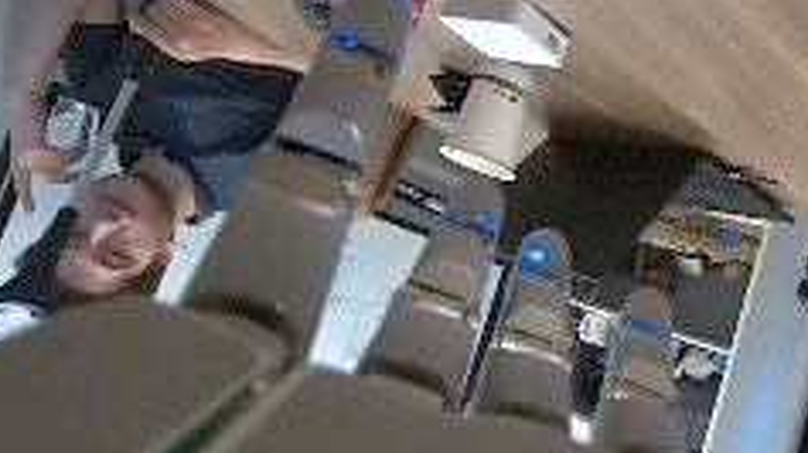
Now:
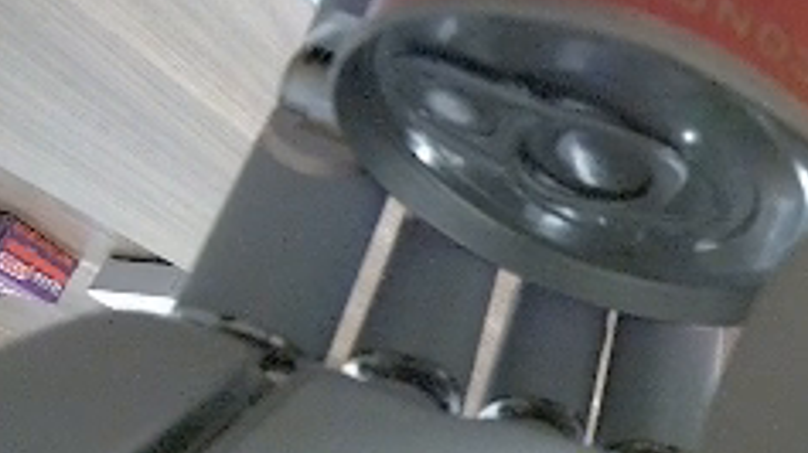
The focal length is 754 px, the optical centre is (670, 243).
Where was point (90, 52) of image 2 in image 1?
out of view
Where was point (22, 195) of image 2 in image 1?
out of view
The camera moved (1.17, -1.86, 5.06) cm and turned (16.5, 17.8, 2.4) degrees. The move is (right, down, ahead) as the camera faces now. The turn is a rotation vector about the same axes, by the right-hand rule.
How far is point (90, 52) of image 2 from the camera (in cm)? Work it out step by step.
Match in image 1: out of view, so can't triangulate
Depth: about 27.1 cm
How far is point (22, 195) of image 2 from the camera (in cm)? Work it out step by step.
Match in image 1: out of view, so can't triangulate
Depth: about 48.7 cm
